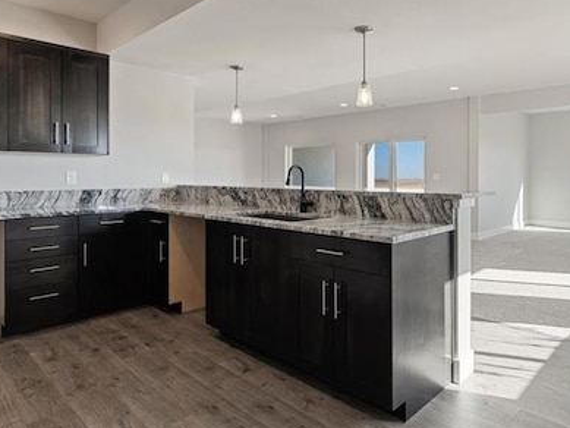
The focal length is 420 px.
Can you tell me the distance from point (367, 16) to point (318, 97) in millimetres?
4403

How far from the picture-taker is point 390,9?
2.85 meters

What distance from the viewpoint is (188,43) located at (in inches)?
143

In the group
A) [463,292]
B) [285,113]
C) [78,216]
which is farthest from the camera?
[285,113]

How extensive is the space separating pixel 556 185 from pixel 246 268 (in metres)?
8.37

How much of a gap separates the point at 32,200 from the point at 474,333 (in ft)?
12.8

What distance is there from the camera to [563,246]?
21.1 ft

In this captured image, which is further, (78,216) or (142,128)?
(142,128)

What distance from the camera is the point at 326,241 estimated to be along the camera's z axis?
7.62ft

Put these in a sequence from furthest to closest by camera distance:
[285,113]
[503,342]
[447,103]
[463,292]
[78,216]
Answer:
[285,113]
[447,103]
[78,216]
[503,342]
[463,292]

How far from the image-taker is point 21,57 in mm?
3726

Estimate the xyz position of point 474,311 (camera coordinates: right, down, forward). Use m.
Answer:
(1.69, 0.86, 3.65)

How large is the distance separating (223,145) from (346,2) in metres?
7.97

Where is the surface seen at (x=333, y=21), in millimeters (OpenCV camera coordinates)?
(376, -1472, 3097)

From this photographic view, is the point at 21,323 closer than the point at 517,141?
Yes

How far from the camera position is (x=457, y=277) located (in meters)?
2.42

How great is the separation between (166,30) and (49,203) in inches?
75.9

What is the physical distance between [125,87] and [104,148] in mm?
679

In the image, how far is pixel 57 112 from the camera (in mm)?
3924

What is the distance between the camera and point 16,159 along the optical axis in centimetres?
389

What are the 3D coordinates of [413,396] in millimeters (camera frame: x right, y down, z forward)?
(677, 936, 2193)

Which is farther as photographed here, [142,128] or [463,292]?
[142,128]

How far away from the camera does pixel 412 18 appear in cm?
301
